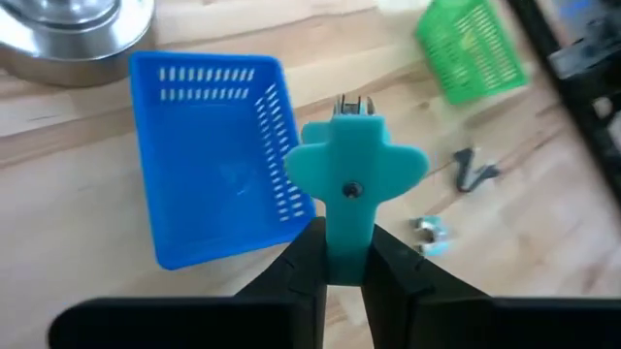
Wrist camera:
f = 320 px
[request] Pixel (367, 127) — depth in mm? Reply in plain English.
[reply] As far as I can tell, pixel (367, 127) is 72 mm from the camera.
[request] What's the z-distance of pixel (382, 303) from the camera in mm? Reply in plain English.
[reply] Pixel (382, 303) appears at a camera distance of 76 mm.
[request] Pixel (561, 71) is how far from the camera in mm? Reply in plain English.
[reply] In this image, the depth of pixel (561, 71) is roughly 569 mm.
[request] Please determine how far apart pixel (28, 174) and pixel (250, 51) are. I need it in mm. Reply in plain English.
[reply] The straight-line distance between pixel (28, 174) and pixel (250, 51) is 223 mm.
[request] Would you say pixel (432, 16) lies more than 750 mm from where the camera is?
[reply] no
[request] For my depth test, please say which of pixel (28, 174) and pixel (250, 51) is the farther object. Reply in plain English.
[reply] Measured from the camera, the farther of pixel (28, 174) and pixel (250, 51) is pixel (250, 51).
[request] What's the straight distance from pixel (98, 42) over to pixel (382, 303) in mm? Reply in plain English.
[reply] Pixel (382, 303) lies at a distance from pixel (98, 42) of about 281 mm.
